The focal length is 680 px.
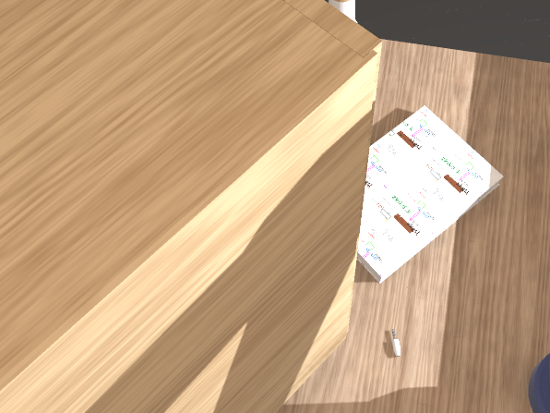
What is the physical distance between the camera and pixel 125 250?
318 millimetres

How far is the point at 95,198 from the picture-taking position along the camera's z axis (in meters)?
0.332

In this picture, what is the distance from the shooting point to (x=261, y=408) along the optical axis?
0.739 metres

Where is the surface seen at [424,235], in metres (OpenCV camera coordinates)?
(0.196, 0.038, 0.884)

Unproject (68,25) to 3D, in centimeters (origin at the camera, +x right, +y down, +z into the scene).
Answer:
(-11.4, -10.0, 38.1)

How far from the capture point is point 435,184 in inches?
36.08

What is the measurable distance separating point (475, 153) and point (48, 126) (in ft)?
2.307

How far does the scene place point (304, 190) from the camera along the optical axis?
1.348 feet

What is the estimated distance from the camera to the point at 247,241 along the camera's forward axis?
0.394 meters

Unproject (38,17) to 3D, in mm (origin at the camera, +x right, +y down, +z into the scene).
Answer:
(-132, -105, 385)

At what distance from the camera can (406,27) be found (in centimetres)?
192.2

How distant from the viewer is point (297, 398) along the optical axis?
0.826m

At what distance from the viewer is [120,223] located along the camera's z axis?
0.325 m

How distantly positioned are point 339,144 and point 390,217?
510 millimetres
